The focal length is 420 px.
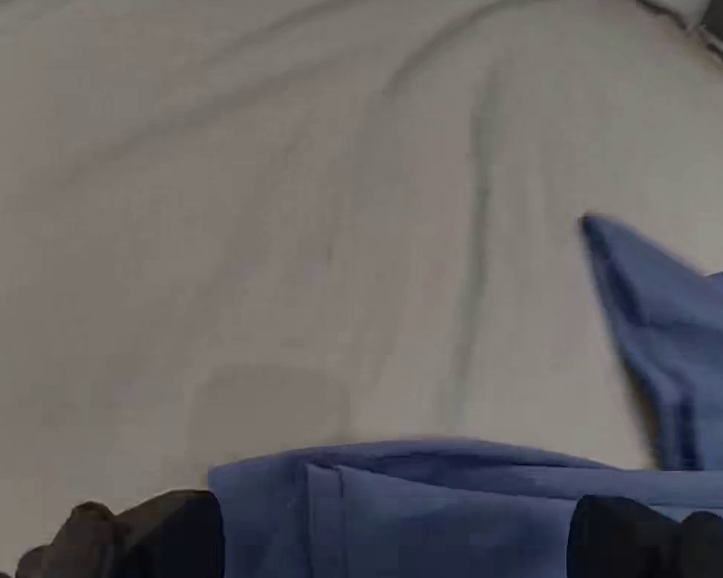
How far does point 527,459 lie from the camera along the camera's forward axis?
129 mm

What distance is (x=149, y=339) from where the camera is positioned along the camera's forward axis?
0.142 meters

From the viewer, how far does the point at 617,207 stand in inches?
8.72

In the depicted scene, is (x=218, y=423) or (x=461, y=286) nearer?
(x=218, y=423)

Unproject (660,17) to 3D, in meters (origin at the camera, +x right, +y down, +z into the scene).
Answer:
(0.752, -0.725, 0.762)

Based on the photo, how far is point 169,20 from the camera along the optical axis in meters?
0.299

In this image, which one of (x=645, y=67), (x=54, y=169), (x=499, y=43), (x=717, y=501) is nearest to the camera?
(x=717, y=501)

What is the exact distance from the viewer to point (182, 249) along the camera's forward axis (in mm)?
166

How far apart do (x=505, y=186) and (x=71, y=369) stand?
0.218m

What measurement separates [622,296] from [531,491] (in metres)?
0.111

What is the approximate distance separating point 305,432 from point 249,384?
0.025m

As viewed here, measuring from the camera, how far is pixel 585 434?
13.9 centimetres

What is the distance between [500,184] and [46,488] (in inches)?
9.55

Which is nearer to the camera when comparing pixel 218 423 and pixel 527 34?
pixel 218 423

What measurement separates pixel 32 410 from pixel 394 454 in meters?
0.130

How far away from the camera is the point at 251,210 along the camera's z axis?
0.182m

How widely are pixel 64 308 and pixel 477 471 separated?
0.166 meters

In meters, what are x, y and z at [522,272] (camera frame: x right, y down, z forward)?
(0.072, -0.008, 0.181)

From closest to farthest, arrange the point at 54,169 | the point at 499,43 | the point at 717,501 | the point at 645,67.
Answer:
the point at 717,501, the point at 54,169, the point at 499,43, the point at 645,67

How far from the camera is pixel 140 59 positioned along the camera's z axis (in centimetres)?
25.5

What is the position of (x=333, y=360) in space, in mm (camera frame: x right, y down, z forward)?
(-10, 25, 146)

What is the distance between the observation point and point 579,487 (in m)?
0.126
